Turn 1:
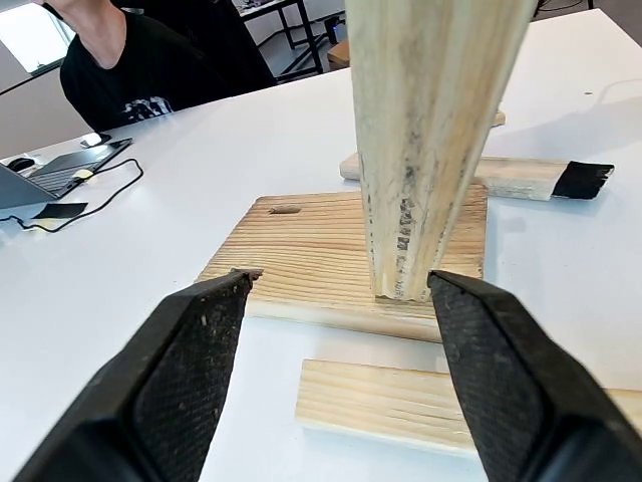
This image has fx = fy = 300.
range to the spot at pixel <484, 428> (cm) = 6.7
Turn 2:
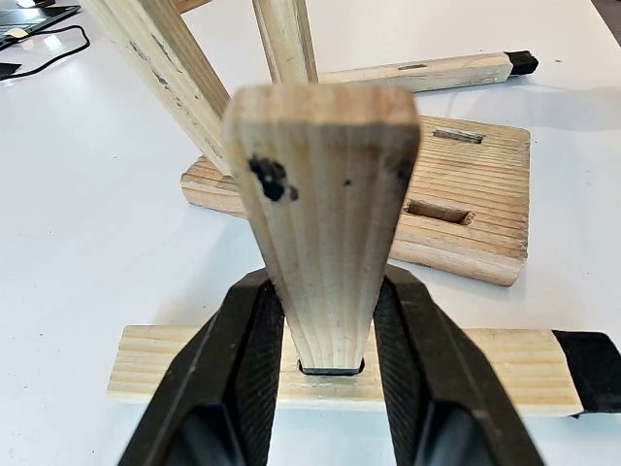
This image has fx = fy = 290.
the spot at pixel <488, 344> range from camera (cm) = 13.8
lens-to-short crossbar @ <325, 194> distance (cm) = 5.2
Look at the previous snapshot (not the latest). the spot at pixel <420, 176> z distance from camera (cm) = 10.3
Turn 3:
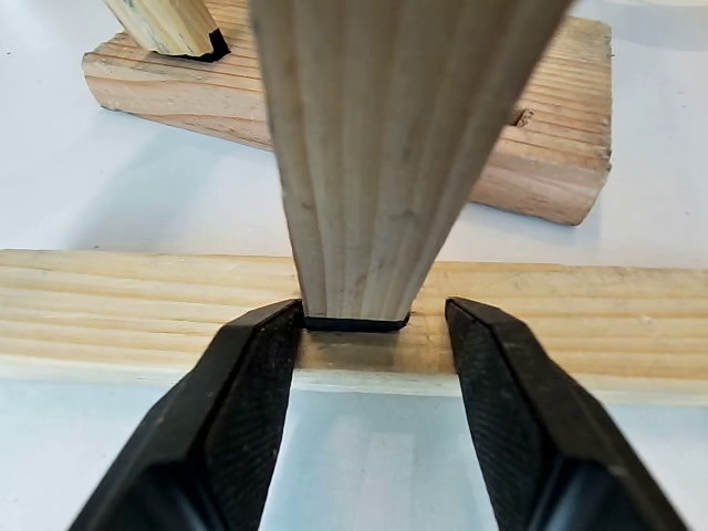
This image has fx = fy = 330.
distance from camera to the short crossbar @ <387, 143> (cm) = 4.7
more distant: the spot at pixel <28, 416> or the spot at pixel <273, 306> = spot at pixel <28, 416>
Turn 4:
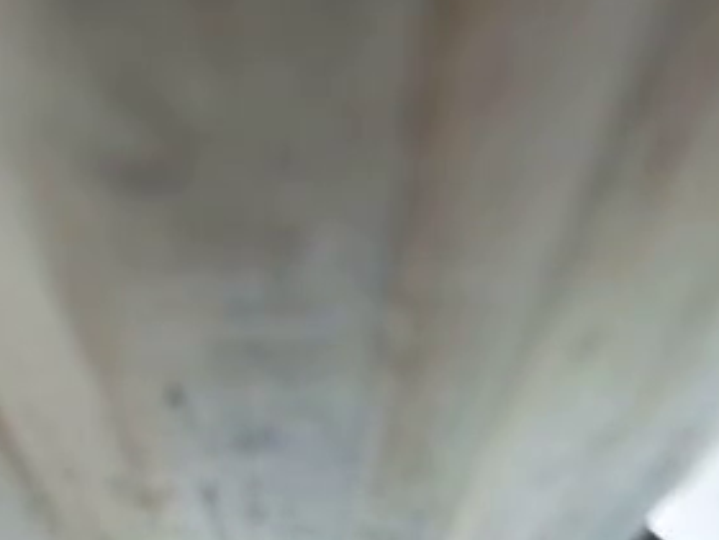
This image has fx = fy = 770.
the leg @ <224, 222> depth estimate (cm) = 3.9
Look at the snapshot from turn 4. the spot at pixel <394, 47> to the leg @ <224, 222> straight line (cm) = 1.1
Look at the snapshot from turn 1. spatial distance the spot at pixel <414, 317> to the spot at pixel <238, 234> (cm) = 17.4
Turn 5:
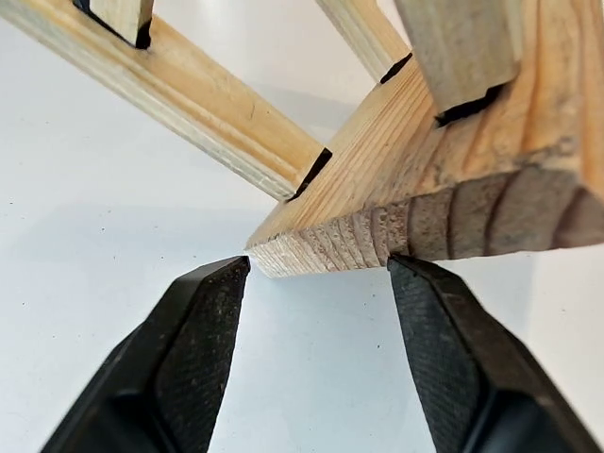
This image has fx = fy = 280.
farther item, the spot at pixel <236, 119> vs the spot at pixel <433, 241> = spot at pixel <236, 119>
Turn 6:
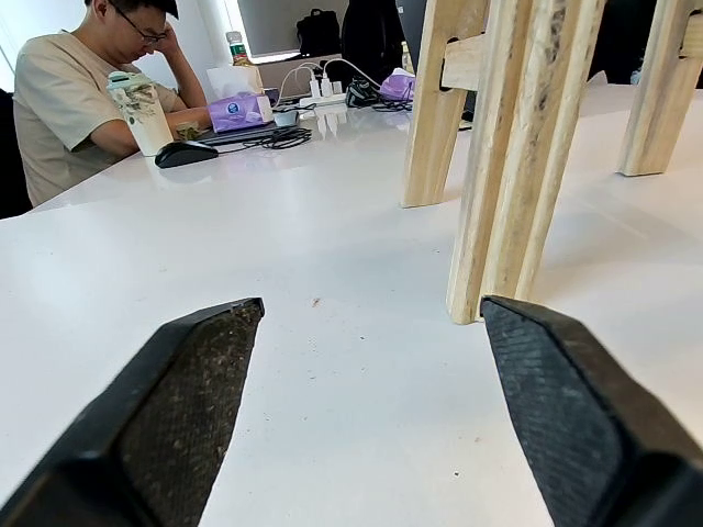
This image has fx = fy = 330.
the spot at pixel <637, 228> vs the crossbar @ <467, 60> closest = crossbar @ <467, 60>
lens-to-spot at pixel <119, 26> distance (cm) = 82.4
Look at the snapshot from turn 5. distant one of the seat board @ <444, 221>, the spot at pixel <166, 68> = spot at pixel <166, 68>
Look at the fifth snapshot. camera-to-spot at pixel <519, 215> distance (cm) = 6.1
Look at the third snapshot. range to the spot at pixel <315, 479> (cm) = 10.5
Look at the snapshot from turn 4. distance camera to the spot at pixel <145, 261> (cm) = 3.9
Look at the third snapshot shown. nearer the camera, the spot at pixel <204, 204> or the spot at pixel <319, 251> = spot at pixel <319, 251>
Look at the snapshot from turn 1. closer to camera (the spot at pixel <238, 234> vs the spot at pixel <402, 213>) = spot at pixel <402, 213>
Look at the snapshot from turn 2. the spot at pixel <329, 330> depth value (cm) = 9.1
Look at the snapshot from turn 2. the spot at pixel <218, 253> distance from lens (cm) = 20.6
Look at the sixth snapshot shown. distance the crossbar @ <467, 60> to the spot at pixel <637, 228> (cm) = 17.3
